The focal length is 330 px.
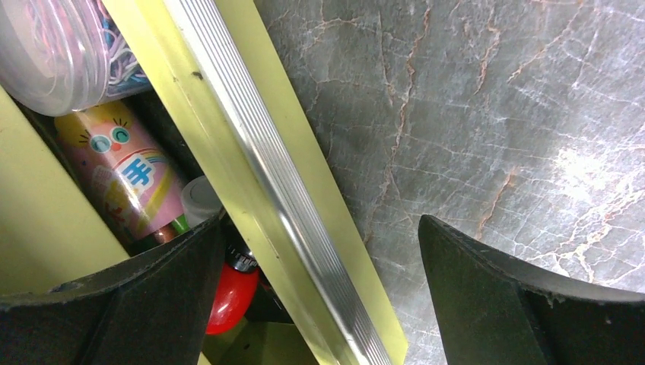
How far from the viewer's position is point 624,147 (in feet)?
0.365

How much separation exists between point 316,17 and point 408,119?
0.057 meters

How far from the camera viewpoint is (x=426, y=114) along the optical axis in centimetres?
13.6

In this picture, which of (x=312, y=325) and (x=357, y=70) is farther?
(x=357, y=70)

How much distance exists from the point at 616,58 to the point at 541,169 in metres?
0.042

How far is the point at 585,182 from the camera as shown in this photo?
122 millimetres

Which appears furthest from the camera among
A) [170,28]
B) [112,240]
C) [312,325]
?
[112,240]

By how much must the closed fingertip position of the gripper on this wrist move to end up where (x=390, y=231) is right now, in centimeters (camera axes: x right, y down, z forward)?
(3.5, 0.7, 2.6)

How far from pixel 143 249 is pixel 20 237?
5.7 centimetres

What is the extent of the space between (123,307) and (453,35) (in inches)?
5.08

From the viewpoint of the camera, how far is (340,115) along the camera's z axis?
0.154m

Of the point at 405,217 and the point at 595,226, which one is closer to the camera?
the point at 595,226

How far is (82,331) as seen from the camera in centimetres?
5.9

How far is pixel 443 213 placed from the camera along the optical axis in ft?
0.510

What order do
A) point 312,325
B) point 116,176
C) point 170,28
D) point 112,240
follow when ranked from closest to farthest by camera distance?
1. point 170,28
2. point 312,325
3. point 112,240
4. point 116,176

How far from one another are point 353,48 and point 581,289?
111mm

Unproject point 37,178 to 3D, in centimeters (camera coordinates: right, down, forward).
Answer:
(-10.3, -0.2, 11.6)

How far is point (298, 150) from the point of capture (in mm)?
134

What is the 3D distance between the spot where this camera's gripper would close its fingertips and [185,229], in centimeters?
7.4

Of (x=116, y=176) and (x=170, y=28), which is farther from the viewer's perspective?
(x=116, y=176)

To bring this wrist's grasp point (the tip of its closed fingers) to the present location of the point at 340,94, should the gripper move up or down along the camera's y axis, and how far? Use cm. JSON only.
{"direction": "up", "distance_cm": 5.9}

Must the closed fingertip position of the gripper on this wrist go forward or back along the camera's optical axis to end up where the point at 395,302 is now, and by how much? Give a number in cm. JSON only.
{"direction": "forward", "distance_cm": 5.2}

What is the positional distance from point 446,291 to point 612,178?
0.239 ft

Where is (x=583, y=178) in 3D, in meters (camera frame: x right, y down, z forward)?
(0.095, -0.002, 0.121)

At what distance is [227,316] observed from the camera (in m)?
0.167

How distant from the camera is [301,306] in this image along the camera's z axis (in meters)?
0.108

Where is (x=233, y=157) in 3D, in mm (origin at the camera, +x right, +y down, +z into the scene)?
(-26, -7, 91)
